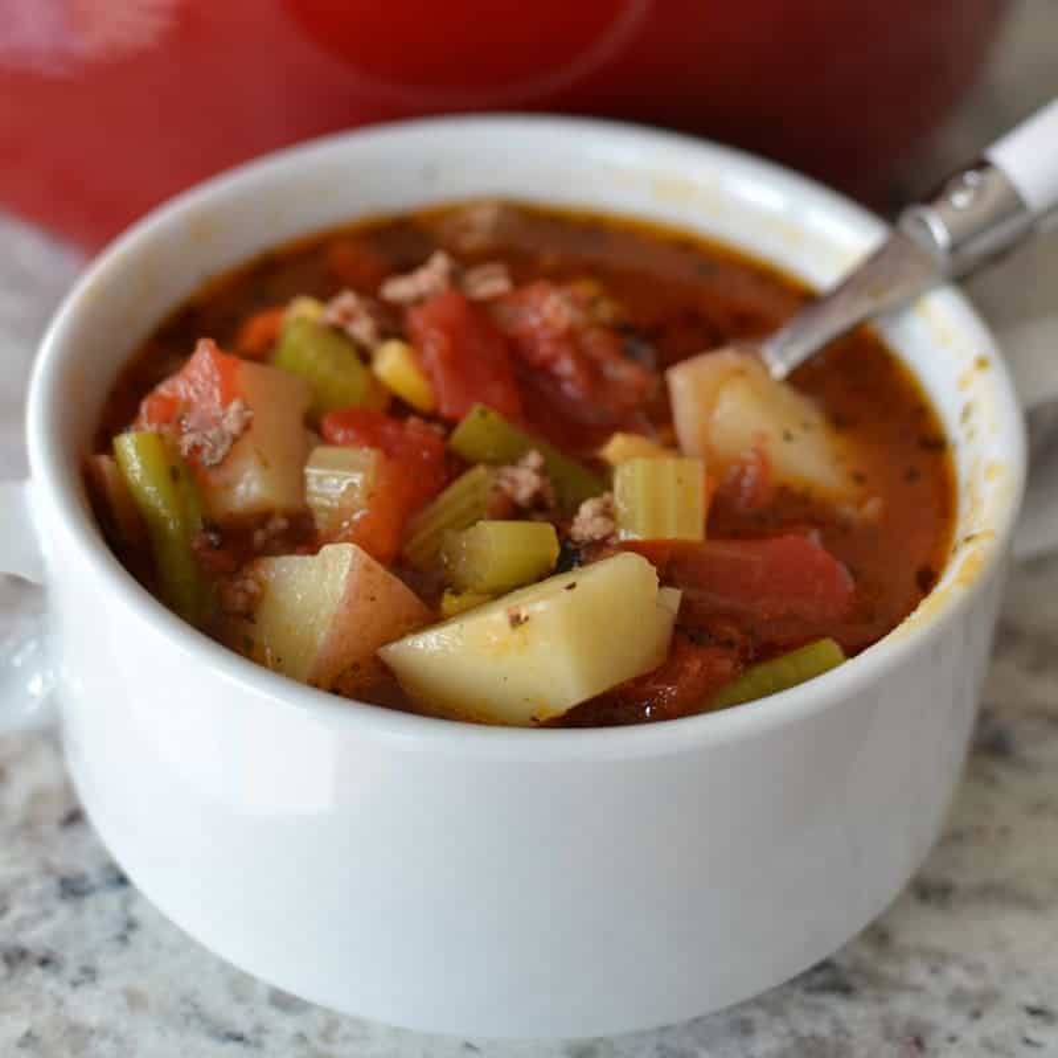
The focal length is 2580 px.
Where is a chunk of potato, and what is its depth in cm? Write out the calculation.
Position in the image: (542, 646)
Opposite edges: (402, 685), (677, 603)
Span in the image = √((677 − 402)² + (685 − 603)²) = 287 px
True span ≈ 3.1 cm
Depth = focal length × true span ÷ span in the image = 2580 × 3.1 ÷ 287 = 27.9 cm
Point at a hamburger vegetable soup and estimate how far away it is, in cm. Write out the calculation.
Position in the image: (521, 474)
Opposite edges: (98, 434), (951, 507)
Span in the image = √((951 − 98)² + (507 − 434)²) = 856 px
True span ≈ 10.3 cm
Depth = focal length × true span ÷ span in the image = 2580 × 10.3 ÷ 856 = 31.0 cm
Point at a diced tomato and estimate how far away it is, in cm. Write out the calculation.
Position in the image: (755, 579)
Opposite edges: (623, 545), (853, 590)
Span in the image = √((853 − 623)² + (590 − 545)²) = 234 px
True span ≈ 2.7 cm
Depth = focal length × true span ÷ span in the image = 2580 × 2.7 ÷ 234 = 29.8 cm
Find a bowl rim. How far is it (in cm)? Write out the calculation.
Position in the image: (431, 725)
Opposite edges: (27, 431), (1003, 542)
Span in the image = √((1003 − 27)² + (542 − 431)²) = 982 px
True span ≈ 10.5 cm
Depth = focal length × true span ÷ span in the image = 2580 × 10.5 ÷ 982 = 27.6 cm
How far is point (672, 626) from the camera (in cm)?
28.9
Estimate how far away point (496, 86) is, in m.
0.354
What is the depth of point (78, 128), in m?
0.358
